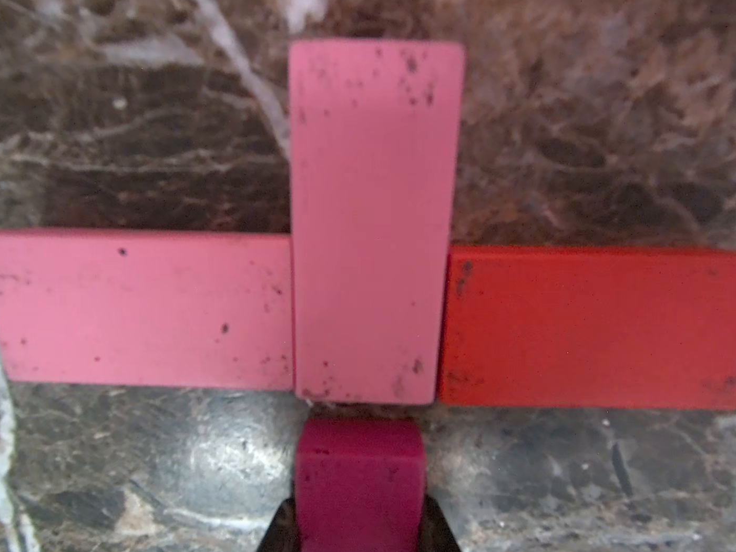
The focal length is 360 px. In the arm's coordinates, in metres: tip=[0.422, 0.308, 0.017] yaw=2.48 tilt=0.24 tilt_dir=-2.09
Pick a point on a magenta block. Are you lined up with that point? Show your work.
Magenta block: pixel (358, 463)
Spot straight below the gripper: (355, 514)
Gap right in the image ≈ 0.001 m
Gap up in the image ≈ 0.023 m
Image right, in the arm's axes = (cos(yaw), sin(yaw)) = (cos(2.48), sin(2.48)) = (-0.789, 0.614)
Image up, in the arm's axes = (-sin(yaw), cos(yaw)) = (-0.614, -0.789)
Move = gap right × image right + gap up × image up = 0.001 × (-0.789, 0.614) + 0.023 × (-0.614, -0.789) = (-0.015, -0.018) m
New position = tip + move = (0.422, 0.308) + (-0.015, -0.018) = (0.407, 0.290) m
Distance to move = √((-0.015)² + (-0.018)²) = 0.023 m
Lined up (within 0.02 m)? 0.023 ≥ 0.02, so no
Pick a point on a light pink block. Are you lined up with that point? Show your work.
Light pink block: pixel (374, 217)
Spot straight below the gripper: (355, 514)
Gap right in the image ≈ 0.004 m
Gap up in the image ≈ 0.071 m
Image right, in the arm's axes = (cos(yaw), sin(yaw)) = (cos(2.48), sin(2.48)) = (-0.789, 0.614)
Image up, in the arm's axes = (-sin(yaw), cos(yaw)) = (-0.614, -0.789)
Move = gap right × image right + gap up × image up = 0.004 × (-0.789, 0.614) + 0.071 × (-0.614, -0.789) = (-0.047, -0.054) m
New position = tip + move = (0.422, 0.308) + (-0.047, -0.054) = (0.375, 0.254) m
Distance to move = √((-0.047)² + (-0.054)²) = 0.072 m
Lined up (within 0.02 m)? 0.072 ≥ 0.02, so no
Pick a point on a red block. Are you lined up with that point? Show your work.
Red block: pixel (607, 330)
Spot straight below the gripper: (355, 514)
Gap right in the image ≈ 0.048 m
Gap up in the image ≈ 0.052 m
Image right, in the arm's axes = (cos(yaw), sin(yaw)) = (cos(2.48), sin(2.48)) = (-0.789, 0.614)
Image up, in the arm's axes = (-sin(yaw), cos(yaw)) = (-0.614, -0.789)
Move = gap right × image right + gap up × image up = 0.048 × (-0.789, 0.614) + 0.052 × (-0.614, -0.789) = (-0.070, -0.012) m
New position = tip + move = (0.422, 0.308) + (-0.070, -0.012) = (0.352, 0.296) m
Distance to move = √((-0.070)² + (-0.012)²) = 0.071 m
Lined up (within 0.02 m)? 0.071 ≥ 0.02, so no
